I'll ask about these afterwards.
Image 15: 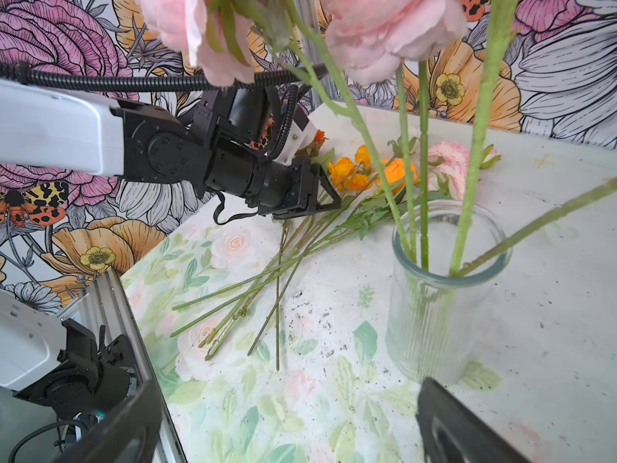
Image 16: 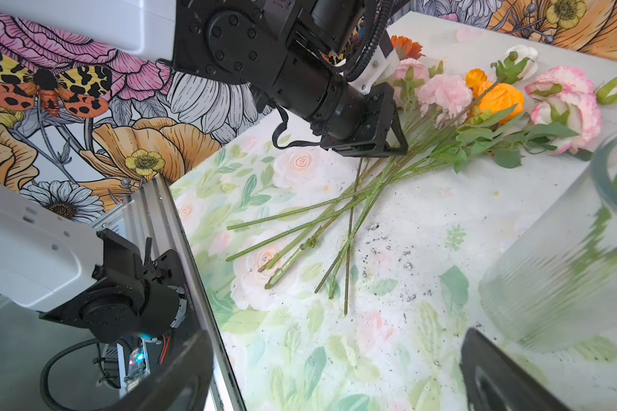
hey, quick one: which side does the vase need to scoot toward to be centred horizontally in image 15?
Left
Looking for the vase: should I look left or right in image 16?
Right
